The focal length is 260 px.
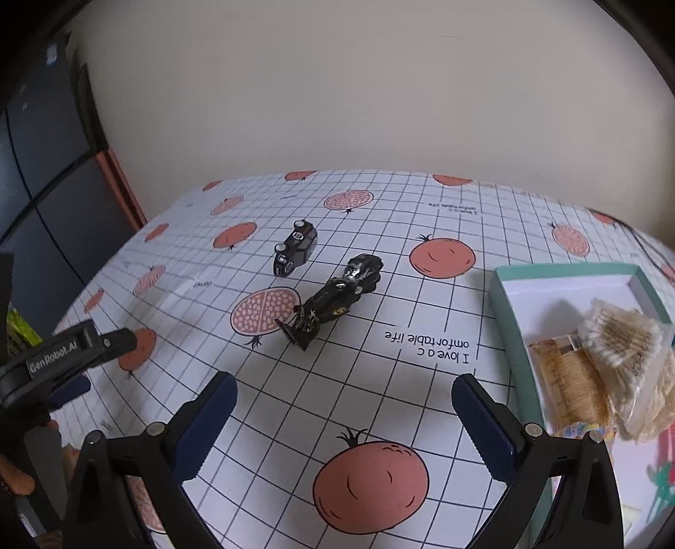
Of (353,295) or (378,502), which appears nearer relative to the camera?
(378,502)

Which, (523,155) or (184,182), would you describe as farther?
(184,182)

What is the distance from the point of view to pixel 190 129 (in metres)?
0.57

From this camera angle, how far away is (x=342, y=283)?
203 mm

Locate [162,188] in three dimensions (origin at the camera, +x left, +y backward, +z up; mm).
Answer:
(767, -835, 467)

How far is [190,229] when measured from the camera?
0.42m

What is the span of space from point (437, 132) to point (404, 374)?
0.39 metres

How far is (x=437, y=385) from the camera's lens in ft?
0.54

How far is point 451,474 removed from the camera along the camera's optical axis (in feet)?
0.39

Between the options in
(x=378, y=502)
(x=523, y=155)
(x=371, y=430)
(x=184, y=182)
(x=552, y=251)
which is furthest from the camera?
(x=184, y=182)

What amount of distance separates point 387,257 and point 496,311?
0.12m

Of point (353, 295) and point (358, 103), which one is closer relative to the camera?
point (353, 295)

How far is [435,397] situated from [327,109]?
0.49 m

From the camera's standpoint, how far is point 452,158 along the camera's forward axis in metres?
0.36

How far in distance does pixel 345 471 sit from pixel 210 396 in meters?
0.10

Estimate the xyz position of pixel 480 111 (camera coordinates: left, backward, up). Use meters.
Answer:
(-0.221, -0.291, 0.298)

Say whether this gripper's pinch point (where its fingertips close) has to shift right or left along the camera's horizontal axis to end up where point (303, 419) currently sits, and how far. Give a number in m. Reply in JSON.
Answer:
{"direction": "left", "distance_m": 0.028}

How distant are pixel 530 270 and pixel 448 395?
13.0cm

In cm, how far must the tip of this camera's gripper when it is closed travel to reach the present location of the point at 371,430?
5.6

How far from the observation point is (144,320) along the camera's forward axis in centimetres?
26.7

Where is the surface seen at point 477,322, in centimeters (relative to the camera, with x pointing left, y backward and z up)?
(-11.0, -19.0, -2.0)

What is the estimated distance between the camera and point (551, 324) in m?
0.17

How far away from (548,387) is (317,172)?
0.49 metres

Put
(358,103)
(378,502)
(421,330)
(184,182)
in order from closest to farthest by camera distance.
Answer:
(378,502), (421,330), (358,103), (184,182)

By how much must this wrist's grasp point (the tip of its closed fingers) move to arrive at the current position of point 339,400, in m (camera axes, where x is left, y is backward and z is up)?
(0.003, -0.040, -0.034)

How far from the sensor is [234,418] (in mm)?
169

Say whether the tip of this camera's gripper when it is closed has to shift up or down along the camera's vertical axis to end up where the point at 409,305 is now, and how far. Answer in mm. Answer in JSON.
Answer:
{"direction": "up", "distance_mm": 30}
